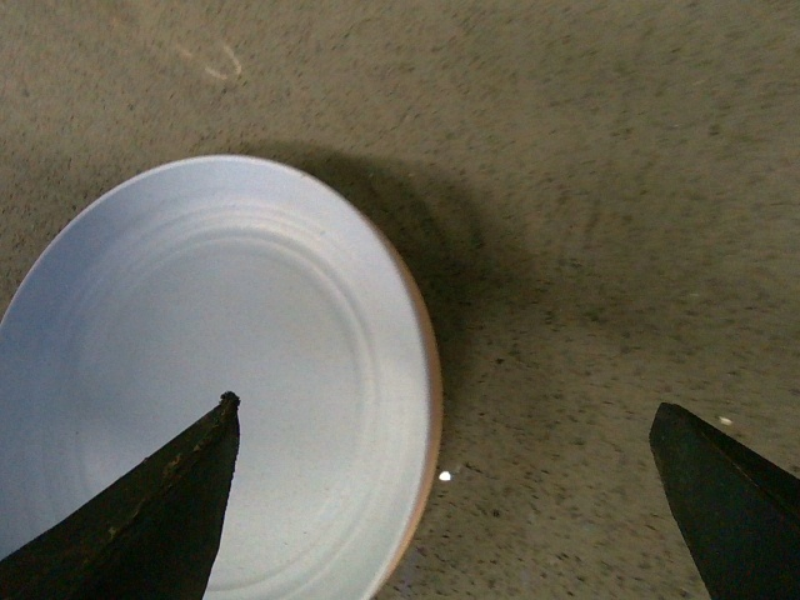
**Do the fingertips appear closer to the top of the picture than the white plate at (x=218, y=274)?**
no

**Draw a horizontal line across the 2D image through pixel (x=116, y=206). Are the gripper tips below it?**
yes

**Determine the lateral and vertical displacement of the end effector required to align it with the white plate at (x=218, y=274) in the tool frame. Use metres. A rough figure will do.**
0.10 meters left, then 0.04 meters down

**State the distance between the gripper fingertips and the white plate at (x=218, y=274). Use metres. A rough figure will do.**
0.18 meters

